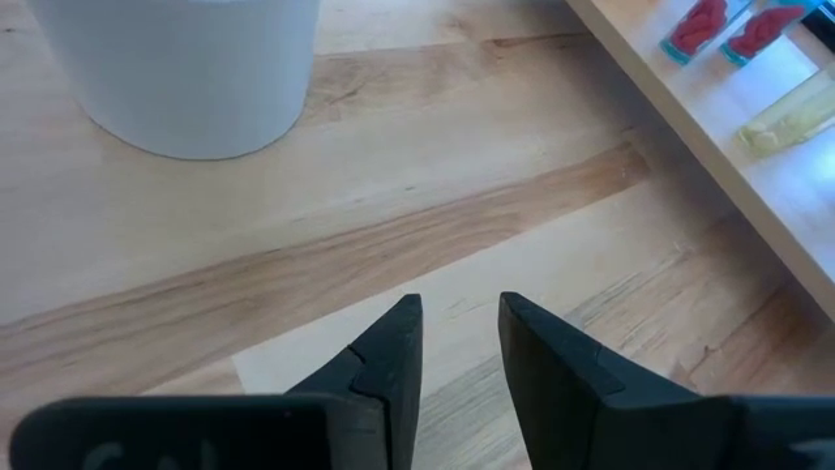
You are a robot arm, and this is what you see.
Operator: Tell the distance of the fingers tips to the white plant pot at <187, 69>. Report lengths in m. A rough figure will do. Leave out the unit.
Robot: 0.11
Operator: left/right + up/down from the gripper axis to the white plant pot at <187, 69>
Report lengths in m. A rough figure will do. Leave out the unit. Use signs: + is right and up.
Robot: -0.08, 0.06
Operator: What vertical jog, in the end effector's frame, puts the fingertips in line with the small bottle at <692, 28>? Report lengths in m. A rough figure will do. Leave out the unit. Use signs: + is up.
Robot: 0.09
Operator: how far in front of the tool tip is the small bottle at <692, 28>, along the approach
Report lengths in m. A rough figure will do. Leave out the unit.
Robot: 0.18
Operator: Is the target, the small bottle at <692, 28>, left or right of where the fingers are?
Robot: right
